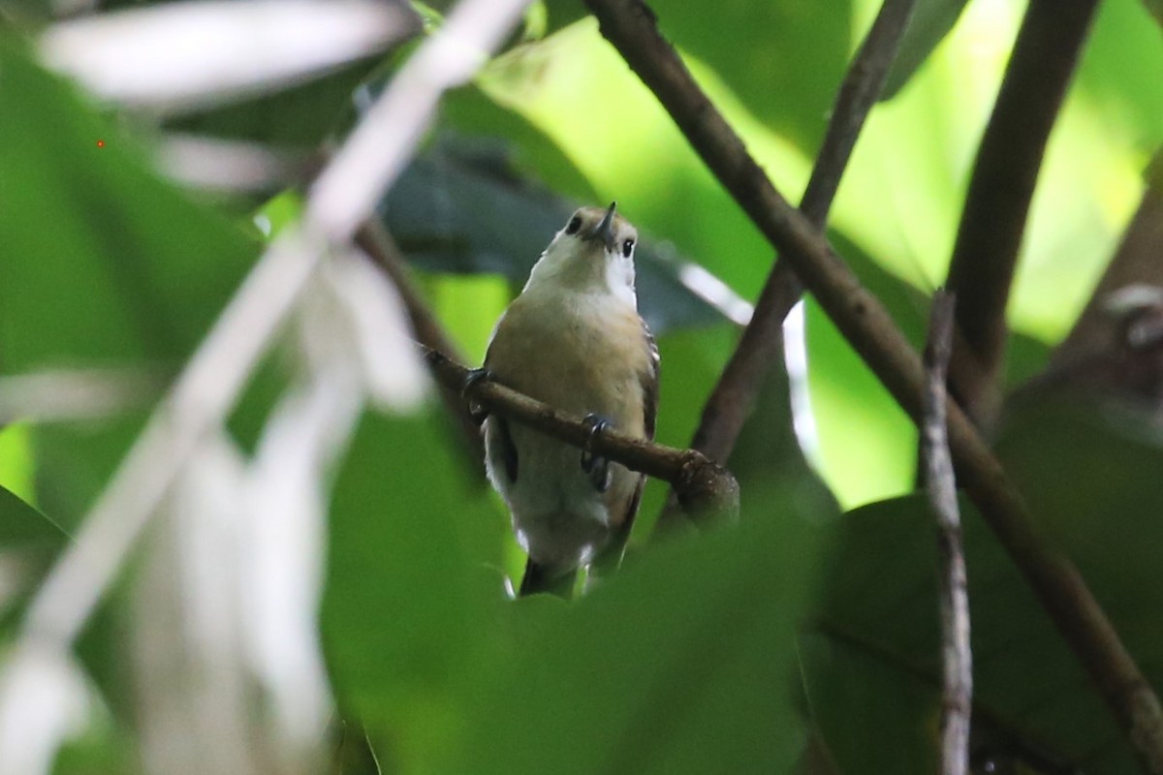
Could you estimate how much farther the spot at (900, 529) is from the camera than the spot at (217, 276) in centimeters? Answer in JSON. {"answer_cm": 13.3}
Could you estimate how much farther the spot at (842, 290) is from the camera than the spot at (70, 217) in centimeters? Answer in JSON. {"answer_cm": 12.7}
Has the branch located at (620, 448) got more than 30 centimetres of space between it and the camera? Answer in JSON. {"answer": true}
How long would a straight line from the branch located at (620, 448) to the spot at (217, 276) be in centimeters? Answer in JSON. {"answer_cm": 14.5}
